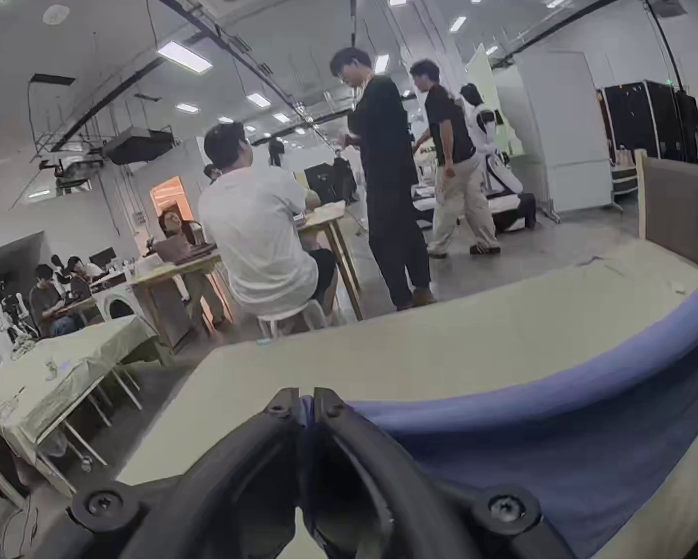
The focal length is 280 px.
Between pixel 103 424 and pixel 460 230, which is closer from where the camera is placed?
pixel 103 424

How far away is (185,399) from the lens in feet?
2.515

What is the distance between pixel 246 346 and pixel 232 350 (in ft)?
0.208

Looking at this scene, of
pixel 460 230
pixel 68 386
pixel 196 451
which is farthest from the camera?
pixel 460 230

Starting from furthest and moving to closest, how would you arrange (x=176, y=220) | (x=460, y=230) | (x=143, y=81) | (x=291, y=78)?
(x=291, y=78)
(x=143, y=81)
(x=460, y=230)
(x=176, y=220)

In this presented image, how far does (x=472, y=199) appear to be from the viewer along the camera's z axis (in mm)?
2291

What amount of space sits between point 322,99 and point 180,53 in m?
5.199

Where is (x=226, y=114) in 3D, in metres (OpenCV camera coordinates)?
(-3.234, -4.613, 6.382)

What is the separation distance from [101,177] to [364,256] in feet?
23.076

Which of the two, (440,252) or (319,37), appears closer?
(440,252)

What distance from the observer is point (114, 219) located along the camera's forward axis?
5.420 m

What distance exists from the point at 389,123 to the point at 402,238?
2.148ft

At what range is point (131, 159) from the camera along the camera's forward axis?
16.006ft

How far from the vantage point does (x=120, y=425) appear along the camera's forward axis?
1226mm

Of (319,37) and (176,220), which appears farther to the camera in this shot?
(319,37)

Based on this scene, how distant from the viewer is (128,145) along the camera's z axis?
4296mm

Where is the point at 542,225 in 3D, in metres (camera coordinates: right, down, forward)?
(2.092, -0.547, 2.567)

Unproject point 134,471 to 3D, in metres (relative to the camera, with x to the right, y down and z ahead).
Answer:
(-0.540, 0.527, 0.478)

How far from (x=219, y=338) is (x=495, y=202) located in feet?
9.614

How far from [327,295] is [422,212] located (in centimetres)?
225.5

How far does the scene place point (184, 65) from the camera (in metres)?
2.810

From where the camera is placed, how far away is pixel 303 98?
6.983 meters

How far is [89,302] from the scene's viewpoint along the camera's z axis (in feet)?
6.211
